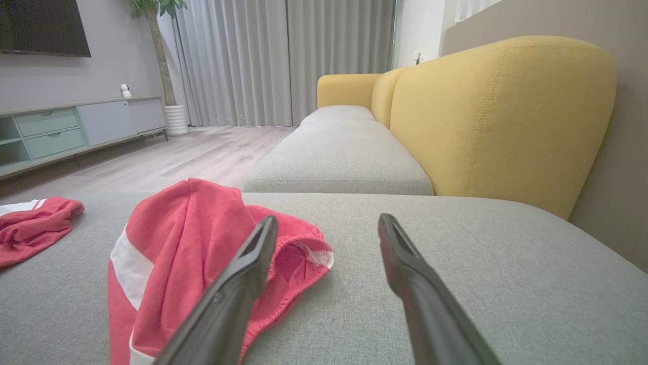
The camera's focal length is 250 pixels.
Depth-wise, how much farther is the surface at column 189, row 44 than the surface at column 208, row 312?
(A) 726 cm (B) 331 cm
Answer: (B)
the camera and the striped garment @ column 192, row 228 less than 10 cm apart?
(A) Yes (B) No
Answer: (B)
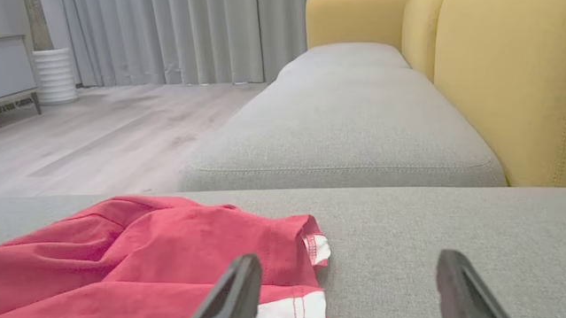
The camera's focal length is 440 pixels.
the camera and the surface at column 461, row 224 less than 30 cm apart?
(A) No (B) Yes
Answer: (A)
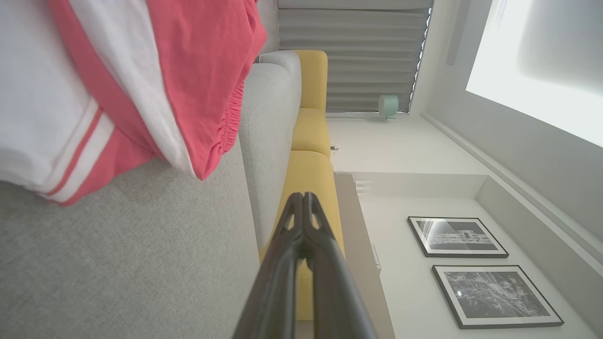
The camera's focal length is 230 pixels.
the camera and the surface at column 460, row 133 less than 100 cm apart?
(A) No (B) Yes
Answer: (A)
